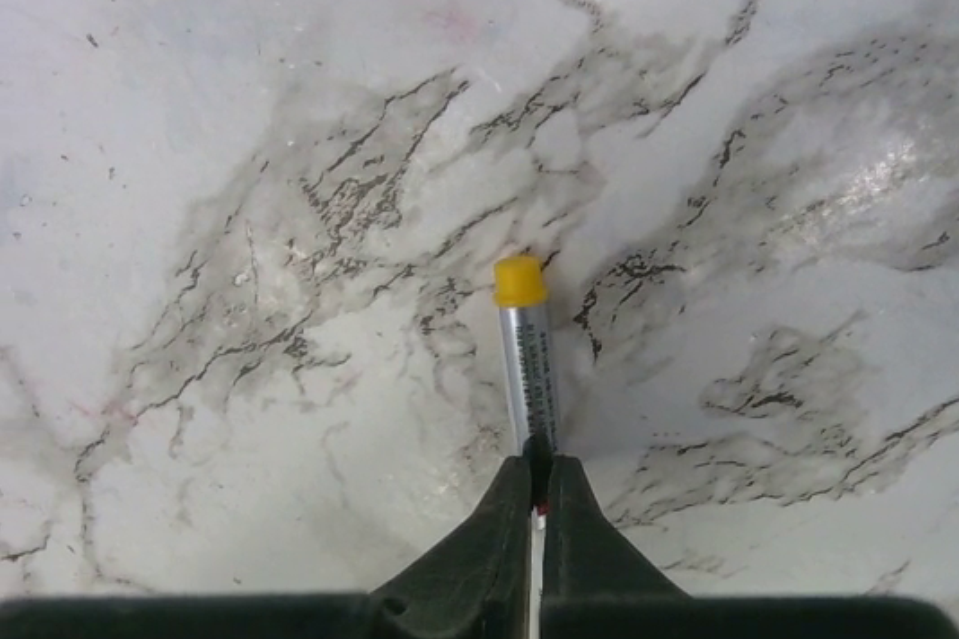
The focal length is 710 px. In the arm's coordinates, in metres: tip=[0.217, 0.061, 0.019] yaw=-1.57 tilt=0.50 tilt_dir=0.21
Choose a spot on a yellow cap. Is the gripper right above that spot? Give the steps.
Yellow cap: pixel (521, 288)
Going straight down, the gripper lands at: (552, 456)
Error right in the picture ~ -0.005 m
Error up in the picture ~ 0.040 m
Picture right, in the arm's axes = (cos(yaw), sin(yaw)) = (cos(-1.57), sin(-1.57)) = (0.001, -1.000)
Picture up, in the arm's axes = (-sin(yaw), cos(yaw)) = (1.000, 0.001)
Move = error right * picture right + error up * picture up = -0.005 * (0.001, -1.000) + 0.040 * (1.000, 0.001) = (0.040, 0.005) m
New position = tip + move = (0.217, 0.061) + (0.040, 0.005) = (0.257, 0.066) m
Length of the move = sqrt(0.040**2 + 0.005**2) = 0.040 m
Lined up (within 0.02 m)? 0.040 >= 0.02, so no
